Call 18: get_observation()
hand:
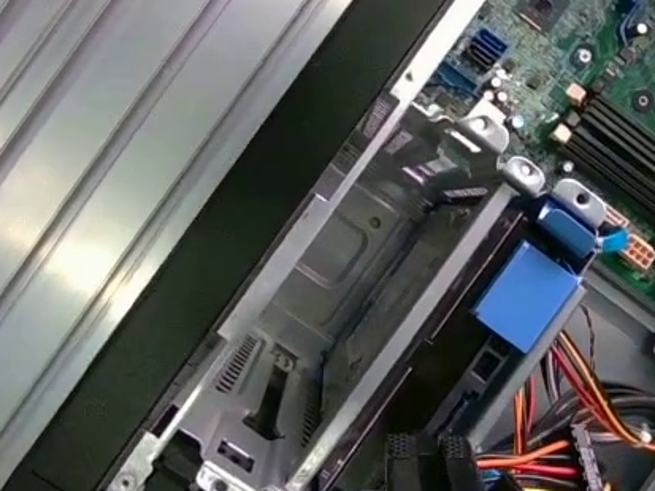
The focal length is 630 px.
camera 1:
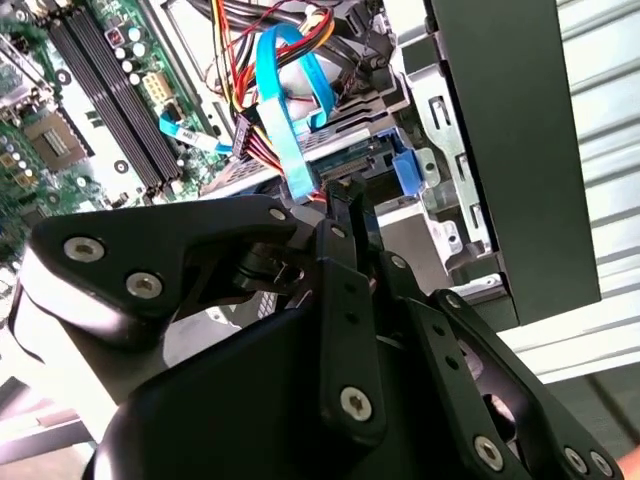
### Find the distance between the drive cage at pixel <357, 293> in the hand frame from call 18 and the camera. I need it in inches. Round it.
around 13 in

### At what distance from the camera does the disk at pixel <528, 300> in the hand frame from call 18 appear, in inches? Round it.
around 7 in

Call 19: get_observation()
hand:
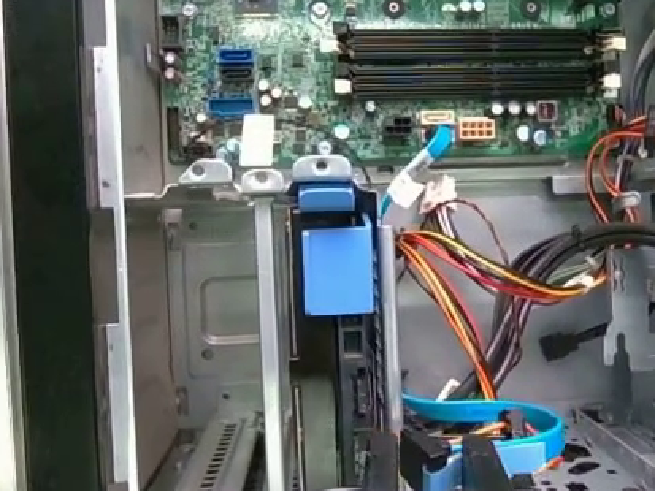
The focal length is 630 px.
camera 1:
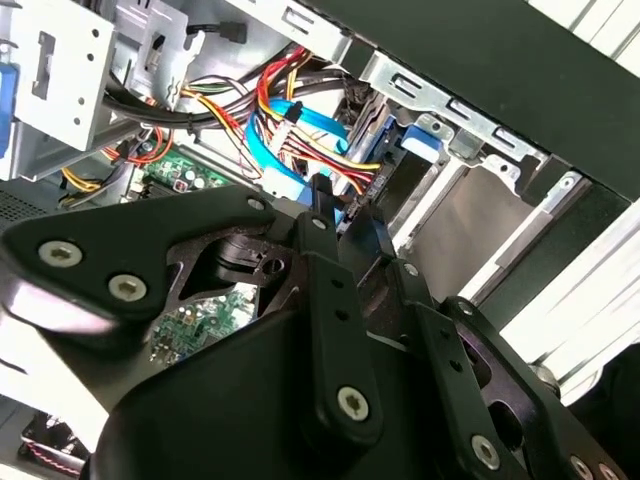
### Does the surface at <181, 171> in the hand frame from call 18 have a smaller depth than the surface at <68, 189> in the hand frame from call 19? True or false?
false

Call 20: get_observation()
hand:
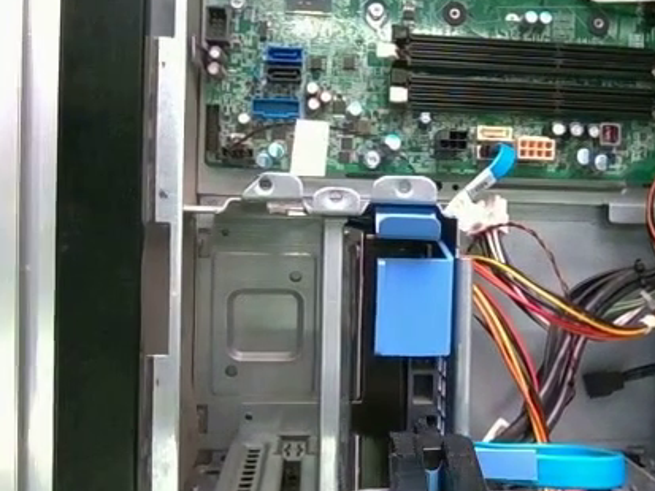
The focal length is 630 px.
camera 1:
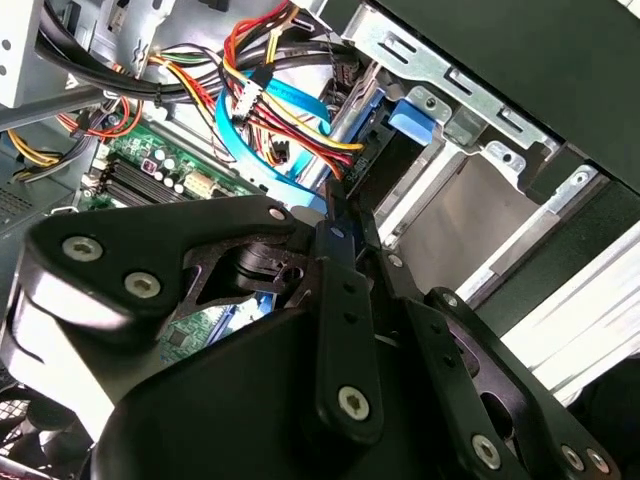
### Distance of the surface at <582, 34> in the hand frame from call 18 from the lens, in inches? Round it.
around 12 in

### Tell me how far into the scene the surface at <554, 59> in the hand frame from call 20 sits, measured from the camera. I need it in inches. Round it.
around 12 in

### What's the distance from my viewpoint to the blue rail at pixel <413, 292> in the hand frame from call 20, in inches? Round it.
around 7 in

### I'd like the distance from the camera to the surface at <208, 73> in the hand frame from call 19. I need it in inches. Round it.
around 13 in

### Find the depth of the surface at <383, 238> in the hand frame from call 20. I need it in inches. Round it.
around 6 in

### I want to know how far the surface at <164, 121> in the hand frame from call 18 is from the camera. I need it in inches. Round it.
around 13 in

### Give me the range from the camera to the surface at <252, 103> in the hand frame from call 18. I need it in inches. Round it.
around 13 in

